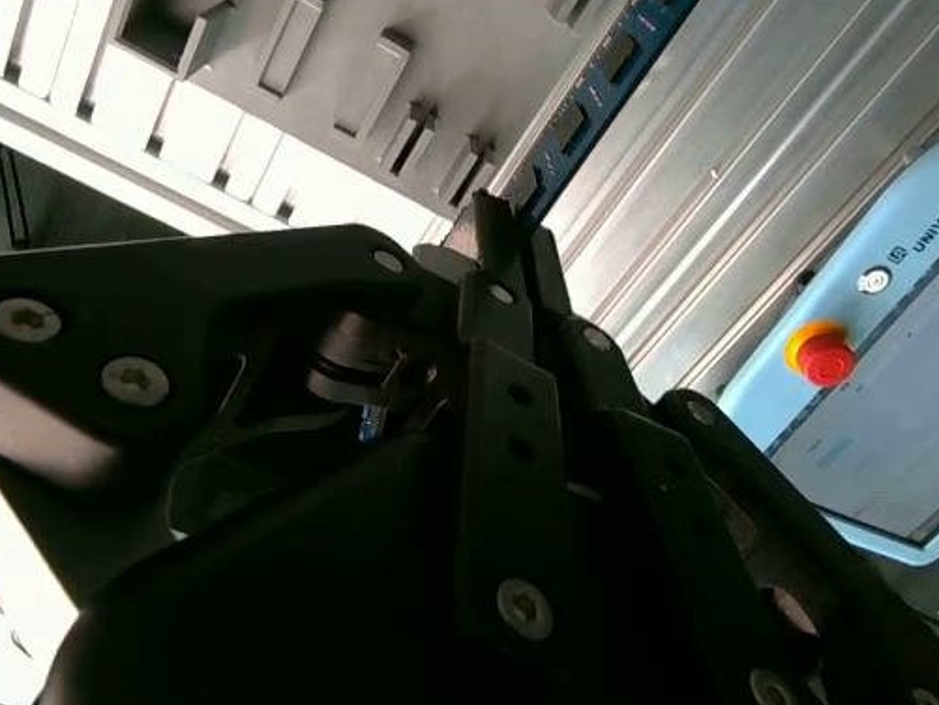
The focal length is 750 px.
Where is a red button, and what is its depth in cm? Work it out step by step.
Position in the image: (825, 359)
Endpoints: (810, 338), (841, 381)
Apparent size = sqrt((841 - 810)^2 + (381 - 338)^2) = 53 px
True size: about 2.9 cm
Distance from the camera = focal length * true size / apparent size = 750 * 2.9 / 53 = 41.0 cm
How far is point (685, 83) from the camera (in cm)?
38.9
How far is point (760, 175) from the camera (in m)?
0.41
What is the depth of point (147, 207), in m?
0.43
